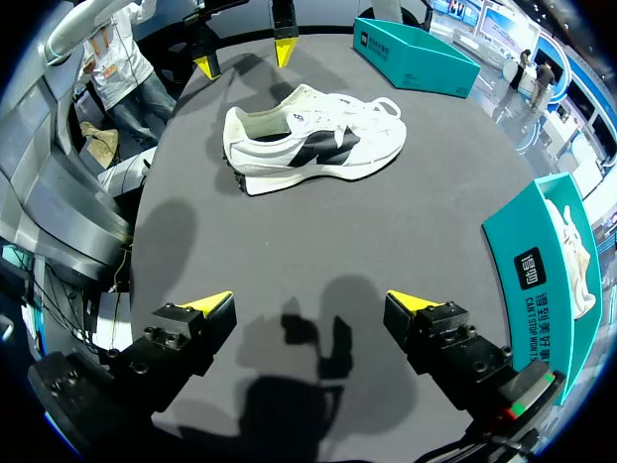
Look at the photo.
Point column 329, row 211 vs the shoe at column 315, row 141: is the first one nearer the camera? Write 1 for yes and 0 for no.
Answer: 0
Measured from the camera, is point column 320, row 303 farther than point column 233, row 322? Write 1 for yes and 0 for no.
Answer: 1
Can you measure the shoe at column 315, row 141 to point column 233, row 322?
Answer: 22.5 cm
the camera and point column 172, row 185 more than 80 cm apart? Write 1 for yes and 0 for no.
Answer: 0
